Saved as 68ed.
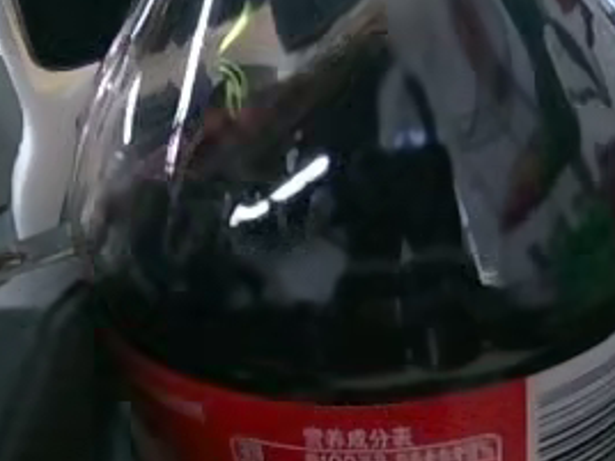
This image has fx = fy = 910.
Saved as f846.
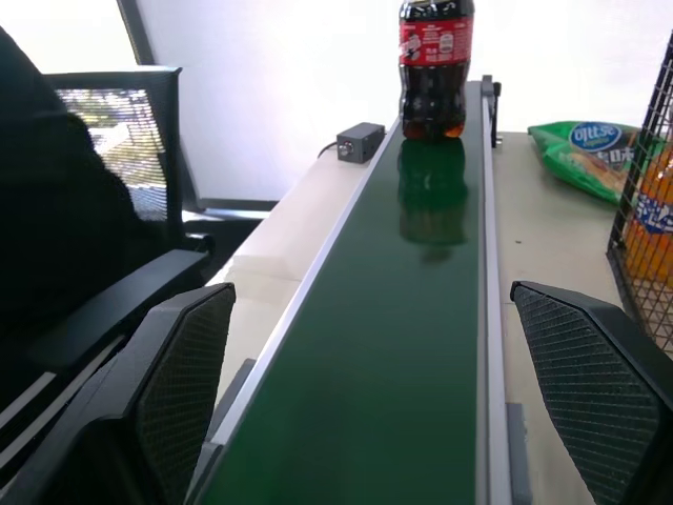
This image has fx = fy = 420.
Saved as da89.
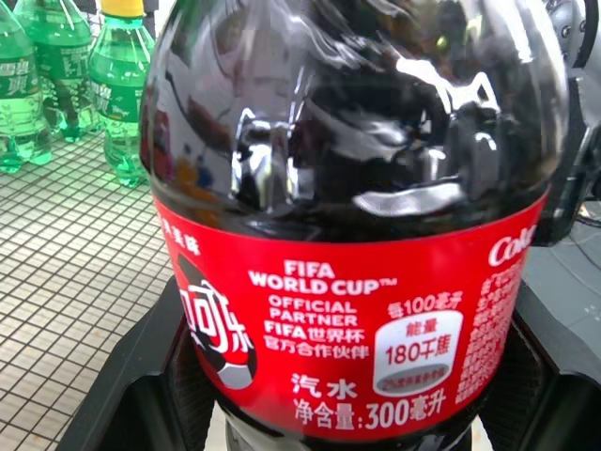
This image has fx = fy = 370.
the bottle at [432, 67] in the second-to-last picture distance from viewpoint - 34.2cm.
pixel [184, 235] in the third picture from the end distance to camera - 7.1cm.
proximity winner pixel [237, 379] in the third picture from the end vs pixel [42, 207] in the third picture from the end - Pixel [237, 379] in the third picture from the end.
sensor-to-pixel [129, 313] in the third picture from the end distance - 7.6cm.
